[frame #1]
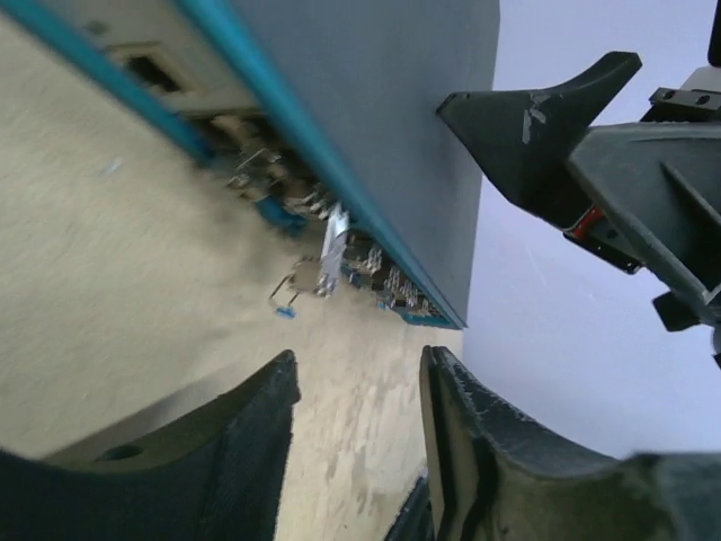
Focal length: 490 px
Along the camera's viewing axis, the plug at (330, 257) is 15.1 cm out.
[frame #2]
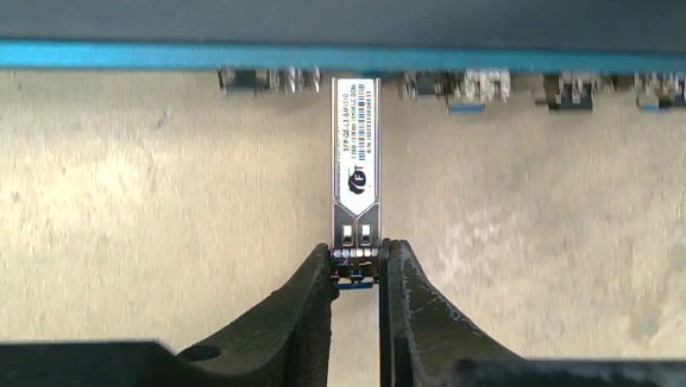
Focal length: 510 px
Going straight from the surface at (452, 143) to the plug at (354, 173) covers 5.1 cm.
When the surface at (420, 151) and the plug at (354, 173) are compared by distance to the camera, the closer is the plug at (354, 173).
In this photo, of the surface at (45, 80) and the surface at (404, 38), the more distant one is the surface at (45, 80).
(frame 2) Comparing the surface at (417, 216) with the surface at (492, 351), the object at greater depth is the surface at (417, 216).
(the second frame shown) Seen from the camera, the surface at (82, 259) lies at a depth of 16.7 cm.
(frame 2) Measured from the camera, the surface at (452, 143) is 17.4 cm away.
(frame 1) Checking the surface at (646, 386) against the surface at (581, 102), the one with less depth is the surface at (581, 102).
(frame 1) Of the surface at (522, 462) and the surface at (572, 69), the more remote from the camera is the surface at (572, 69).
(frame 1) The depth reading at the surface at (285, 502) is 20.7 cm.
